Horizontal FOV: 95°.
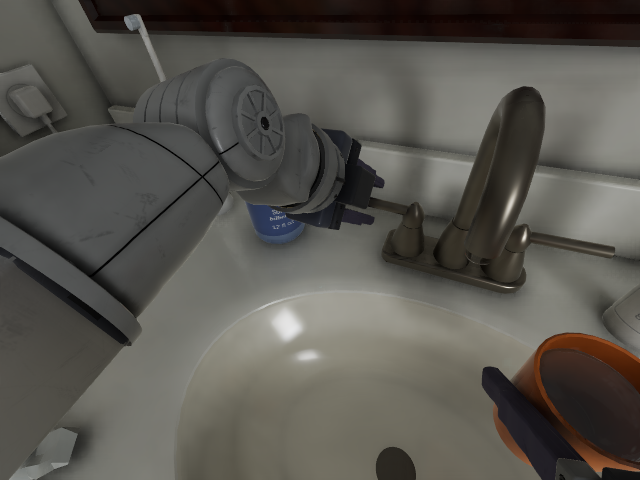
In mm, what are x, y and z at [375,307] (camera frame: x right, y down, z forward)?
(71, 86, 373)

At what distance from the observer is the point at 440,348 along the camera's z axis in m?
0.370

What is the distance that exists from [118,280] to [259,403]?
13.34 inches

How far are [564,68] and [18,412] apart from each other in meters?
0.434

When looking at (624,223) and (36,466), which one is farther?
(624,223)

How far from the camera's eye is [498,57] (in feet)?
0.974

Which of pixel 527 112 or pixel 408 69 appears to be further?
pixel 408 69

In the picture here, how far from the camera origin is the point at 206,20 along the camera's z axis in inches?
14.05

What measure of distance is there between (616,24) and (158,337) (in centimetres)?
51.7

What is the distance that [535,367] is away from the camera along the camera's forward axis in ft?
0.587

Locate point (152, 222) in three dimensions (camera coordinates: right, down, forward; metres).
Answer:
(-0.057, -0.006, 0.099)

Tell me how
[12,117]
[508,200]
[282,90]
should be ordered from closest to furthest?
[508,200], [282,90], [12,117]

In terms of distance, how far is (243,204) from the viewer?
497mm

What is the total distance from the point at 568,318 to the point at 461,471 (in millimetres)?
212

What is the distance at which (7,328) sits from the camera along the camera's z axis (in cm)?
7.2

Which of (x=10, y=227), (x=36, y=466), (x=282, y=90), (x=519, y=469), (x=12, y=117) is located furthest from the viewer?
(x=12, y=117)

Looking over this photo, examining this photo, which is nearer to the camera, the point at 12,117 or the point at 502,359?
the point at 502,359

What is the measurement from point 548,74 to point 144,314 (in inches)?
20.49

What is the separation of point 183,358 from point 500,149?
1.142ft

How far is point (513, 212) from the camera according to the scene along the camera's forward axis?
0.167 metres

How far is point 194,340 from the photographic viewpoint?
1.095ft

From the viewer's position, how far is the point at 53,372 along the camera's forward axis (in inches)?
3.32

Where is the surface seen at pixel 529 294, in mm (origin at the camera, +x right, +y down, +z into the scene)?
(246, 64, 342)
